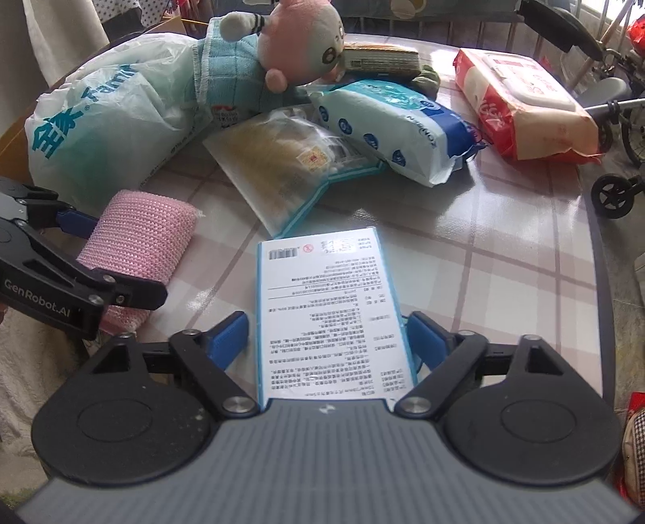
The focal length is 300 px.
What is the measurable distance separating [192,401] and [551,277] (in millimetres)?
216

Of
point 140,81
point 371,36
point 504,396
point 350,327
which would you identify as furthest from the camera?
point 371,36

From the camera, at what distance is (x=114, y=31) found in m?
0.730

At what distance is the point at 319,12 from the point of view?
0.653 ft

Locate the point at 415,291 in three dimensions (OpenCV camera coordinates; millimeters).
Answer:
(52, 26, 173)

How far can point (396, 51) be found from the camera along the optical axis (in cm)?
23.0

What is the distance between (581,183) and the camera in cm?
21.1

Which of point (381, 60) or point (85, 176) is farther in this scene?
point (381, 60)

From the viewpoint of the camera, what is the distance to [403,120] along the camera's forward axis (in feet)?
0.591

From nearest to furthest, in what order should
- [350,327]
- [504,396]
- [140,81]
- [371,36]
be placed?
[504,396], [350,327], [140,81], [371,36]

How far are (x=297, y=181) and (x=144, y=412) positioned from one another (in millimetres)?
168

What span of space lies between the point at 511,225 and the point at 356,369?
16.3 centimetres

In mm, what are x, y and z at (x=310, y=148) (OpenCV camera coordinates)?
(-11, -66, 196)

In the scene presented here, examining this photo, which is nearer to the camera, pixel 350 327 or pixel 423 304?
pixel 350 327

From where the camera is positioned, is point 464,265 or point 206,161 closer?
point 464,265

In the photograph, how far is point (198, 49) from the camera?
0.727 ft

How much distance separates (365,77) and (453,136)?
0.349ft

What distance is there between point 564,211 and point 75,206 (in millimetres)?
419

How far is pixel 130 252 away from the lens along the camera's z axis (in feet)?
0.534

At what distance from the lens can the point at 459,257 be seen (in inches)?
7.21

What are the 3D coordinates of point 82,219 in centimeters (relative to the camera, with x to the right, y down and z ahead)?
(-18.8, -2.1, 17.5)

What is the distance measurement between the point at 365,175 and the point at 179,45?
22.6 centimetres

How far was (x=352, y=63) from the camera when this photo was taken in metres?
0.230
